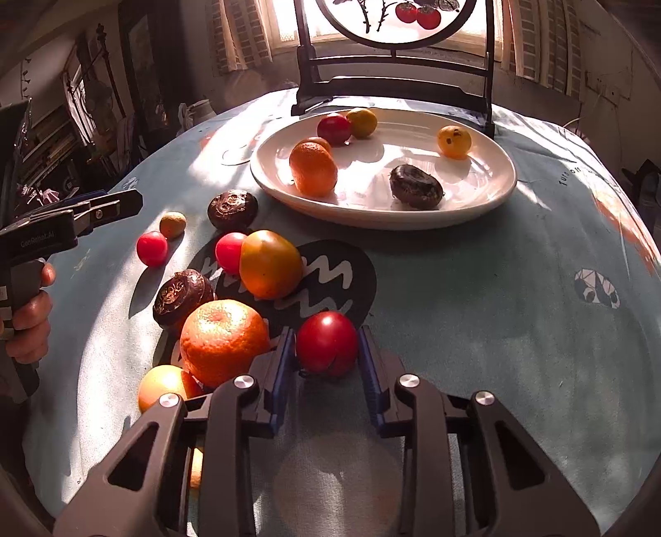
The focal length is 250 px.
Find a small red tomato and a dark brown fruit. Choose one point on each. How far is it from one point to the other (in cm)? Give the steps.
Small red tomato: pixel (326, 340), depth ≈ 10.7 cm
Dark brown fruit: pixel (414, 187), depth ≈ 16.8 cm
Offset in the image plane ≈ 10.9 cm
Depth offset = 16.8 - 10.7 = 6.1 cm
Straight-line distance = √(offset in the image plane² + depth offset²) = √(10.9² + 6.1²) = 12.5 cm
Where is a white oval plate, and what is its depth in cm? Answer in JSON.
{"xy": [478, 183], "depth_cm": 20.0}
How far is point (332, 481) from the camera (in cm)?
8.4
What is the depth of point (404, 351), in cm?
12.2
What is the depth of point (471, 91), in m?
0.686
